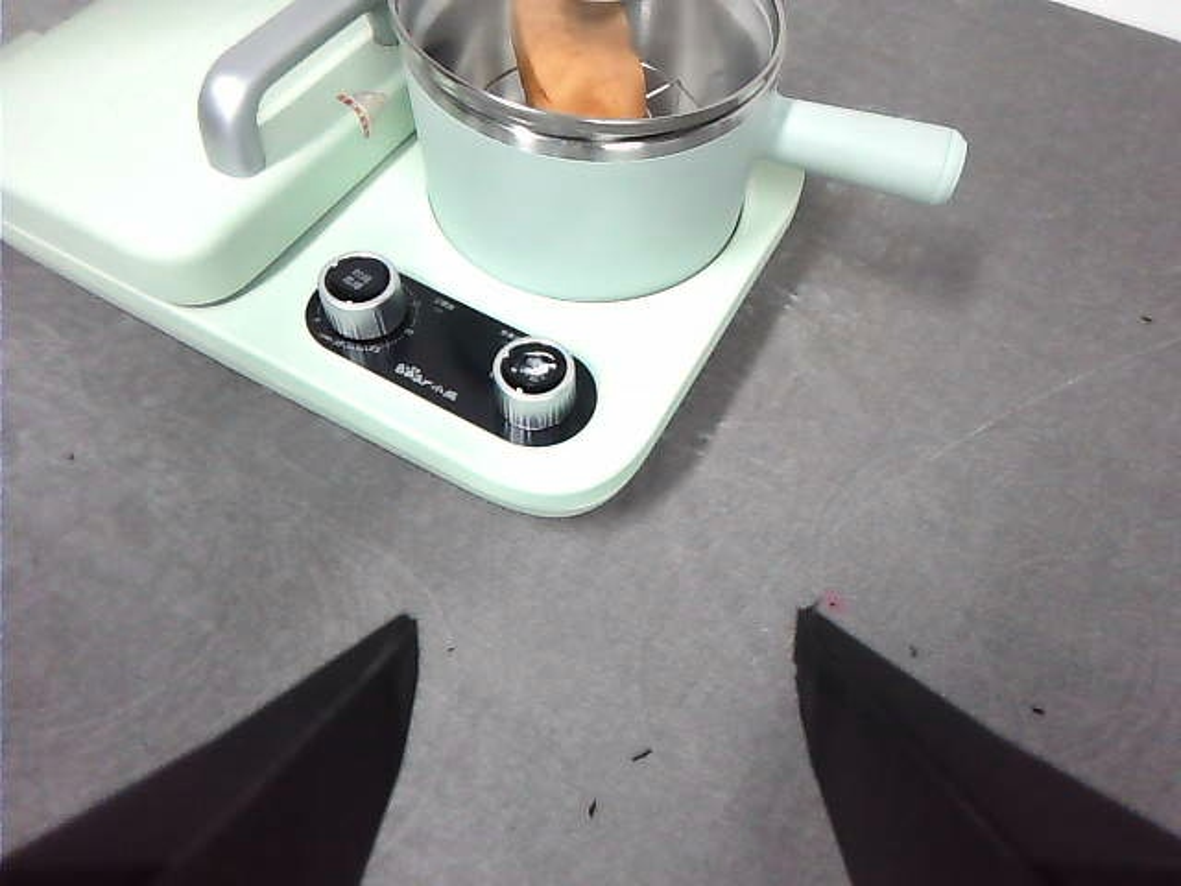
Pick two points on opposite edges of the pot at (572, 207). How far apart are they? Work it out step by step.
Real span: about 22.4 cm
Edges: (423, 150), (966, 150)
Span in the image = 966 - 423 = 543 px
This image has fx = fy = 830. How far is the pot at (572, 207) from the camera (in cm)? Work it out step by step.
Distance from the camera = focal length * real span / span in the image = 830 * 22.4 / 543 = 34.2 cm
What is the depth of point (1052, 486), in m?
0.400
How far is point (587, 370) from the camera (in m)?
0.350
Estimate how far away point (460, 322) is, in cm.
35.8
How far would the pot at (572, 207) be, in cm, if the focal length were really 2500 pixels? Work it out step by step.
Distance from the camera = focal length * real span / span in the image = 2500 * 22.4 / 543 = 103.1 cm
